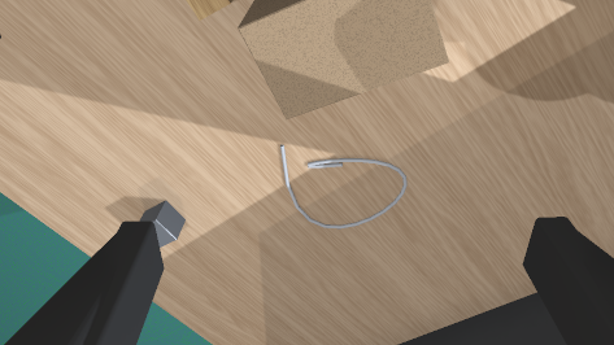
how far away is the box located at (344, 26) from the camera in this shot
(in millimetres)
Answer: Its depth is about 279mm.
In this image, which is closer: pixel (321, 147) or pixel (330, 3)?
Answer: Pixel (330, 3).
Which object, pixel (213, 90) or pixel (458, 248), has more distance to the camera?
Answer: The more distant is pixel (458, 248).
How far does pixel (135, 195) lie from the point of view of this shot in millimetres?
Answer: It's 480mm away.
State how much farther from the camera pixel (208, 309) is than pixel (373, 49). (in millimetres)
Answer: Just about 293mm.
